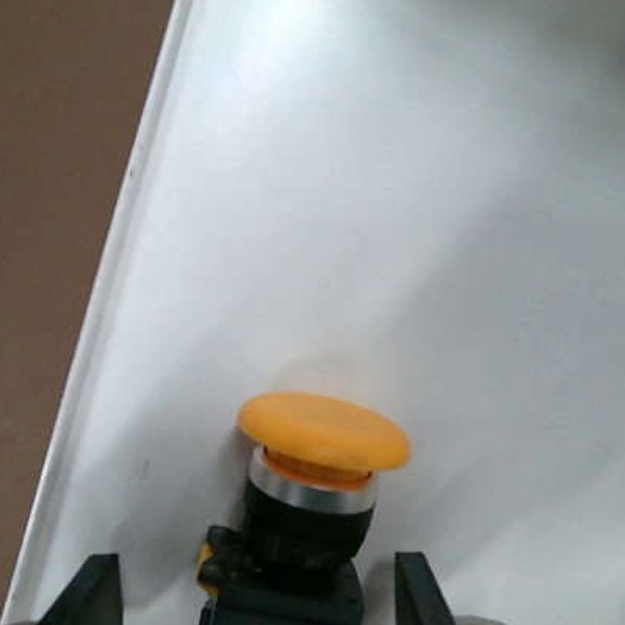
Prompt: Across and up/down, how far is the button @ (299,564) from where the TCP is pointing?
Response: right by 11 millimeters, then up by 19 millimeters

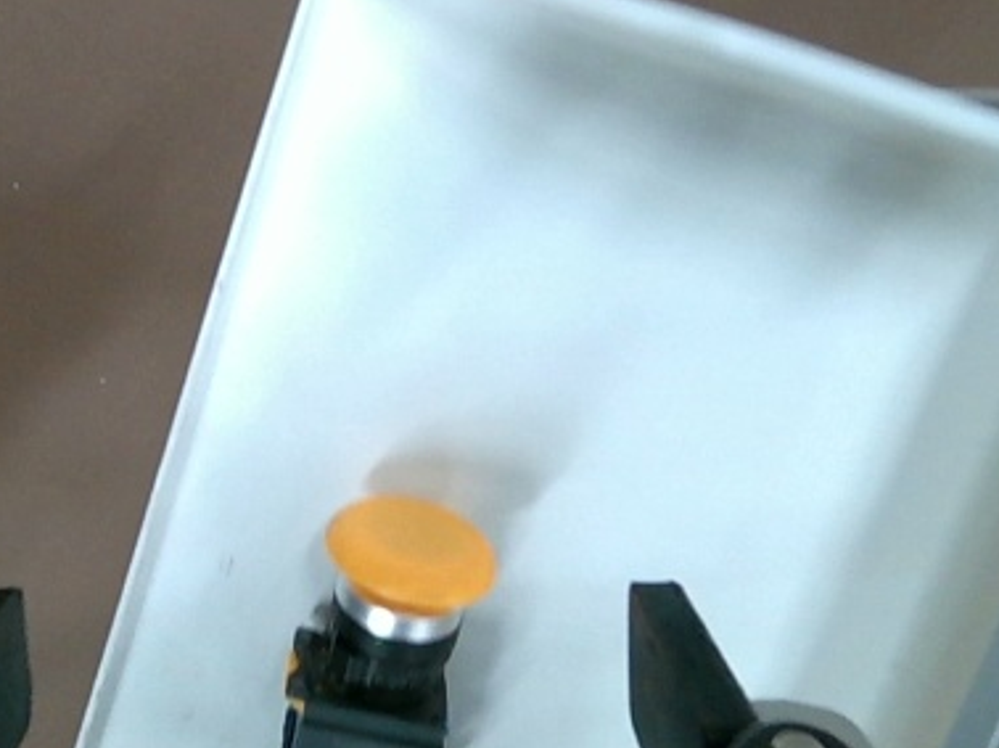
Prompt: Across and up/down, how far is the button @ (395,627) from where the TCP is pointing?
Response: right by 11 millimeters, then down by 31 millimeters

